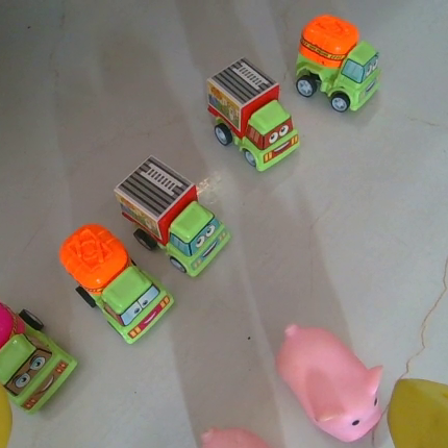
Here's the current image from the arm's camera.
The displacement from the fingertips to the orange-topped truck at pixel [338, 63] in the end-effector frame is 78 millimeters right, 68 millimeters up and 179 millimeters forward.
The side-to-side move that centers the gripper on the pink pig toy at pixel [334, 388] is 52 millimeters right.
Depth-wise, along the approach, the pink pig toy at pixel [334, 388] lies in front of the fingers by 47 millimeters.
